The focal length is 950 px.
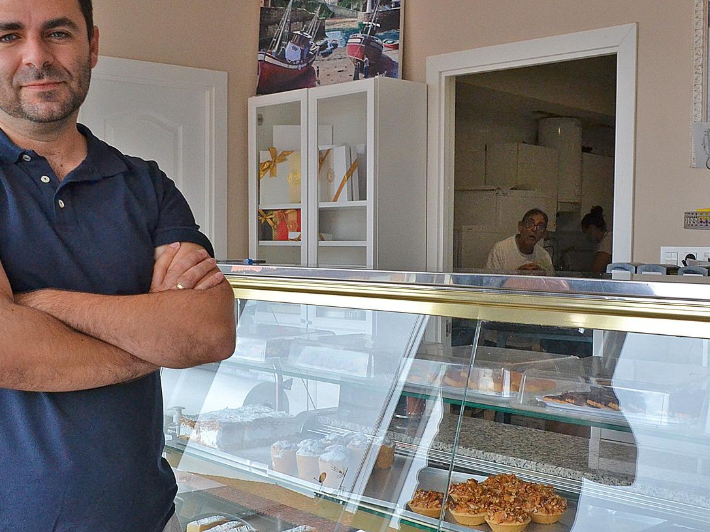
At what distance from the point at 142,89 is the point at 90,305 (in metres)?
3.48

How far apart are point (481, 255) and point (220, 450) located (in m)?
4.43

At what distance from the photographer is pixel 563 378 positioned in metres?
1.72

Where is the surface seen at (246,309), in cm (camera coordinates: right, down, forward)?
(-29, 12, 254)

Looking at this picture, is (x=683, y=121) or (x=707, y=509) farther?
(x=683, y=121)

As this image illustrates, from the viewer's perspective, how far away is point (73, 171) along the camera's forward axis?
1423mm

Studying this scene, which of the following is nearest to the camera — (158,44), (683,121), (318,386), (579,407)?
(579,407)

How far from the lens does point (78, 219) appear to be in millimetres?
1428

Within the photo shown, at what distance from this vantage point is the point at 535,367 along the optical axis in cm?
177

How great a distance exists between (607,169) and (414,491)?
6501mm

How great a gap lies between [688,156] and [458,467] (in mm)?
2275

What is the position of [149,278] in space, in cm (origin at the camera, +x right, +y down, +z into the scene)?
(-32, 2, 149)

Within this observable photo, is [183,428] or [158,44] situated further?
[158,44]

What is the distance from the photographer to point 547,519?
1723mm

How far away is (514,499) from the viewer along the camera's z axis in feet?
5.84

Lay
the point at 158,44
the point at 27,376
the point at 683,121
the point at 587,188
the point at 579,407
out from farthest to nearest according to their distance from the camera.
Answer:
the point at 587,188, the point at 158,44, the point at 683,121, the point at 579,407, the point at 27,376

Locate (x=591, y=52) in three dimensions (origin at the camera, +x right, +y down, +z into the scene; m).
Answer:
(0.99, -0.89, 4.05)

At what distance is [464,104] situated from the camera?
6.69 m

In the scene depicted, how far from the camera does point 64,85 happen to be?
1.42 meters

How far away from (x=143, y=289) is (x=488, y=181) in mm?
5594

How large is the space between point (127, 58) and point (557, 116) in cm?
407

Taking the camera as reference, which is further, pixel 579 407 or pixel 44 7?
pixel 579 407

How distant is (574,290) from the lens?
61.9 inches
